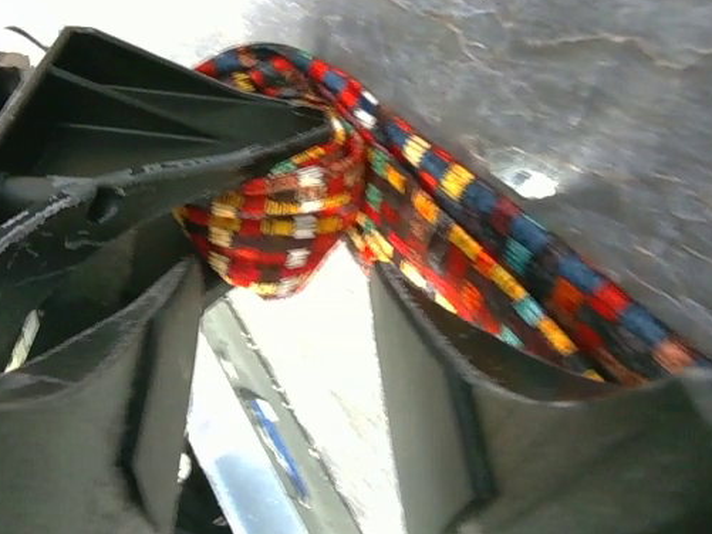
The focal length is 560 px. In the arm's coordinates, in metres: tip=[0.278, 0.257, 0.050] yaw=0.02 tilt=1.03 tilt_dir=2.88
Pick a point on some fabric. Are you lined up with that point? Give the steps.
Fabric: pixel (384, 189)
Where the gripper would land if it went straight down: (391, 229)
Gap right in the picture ≈ -0.005 m
Gap up in the picture ≈ 0.012 m
Picture right, in the arm's axes = (cos(yaw), sin(yaw)) = (cos(0.02), sin(0.02)) = (1.000, 0.020)
Picture up, in the arm's axes = (-sin(yaw), cos(yaw)) = (-0.020, 1.000)
Move = gap right × picture right + gap up × picture up = -0.005 × (1.000, 0.020) + 0.012 × (-0.020, 1.000) = (-0.005, 0.012) m
Target = tip + move = (0.278, 0.257) + (-0.005, 0.012) = (0.273, 0.269) m
Length of the move = √((-0.005)² + 0.012²) = 0.013 m
Lined up (within 0.02 m)? 0.013 < 0.02, so yes
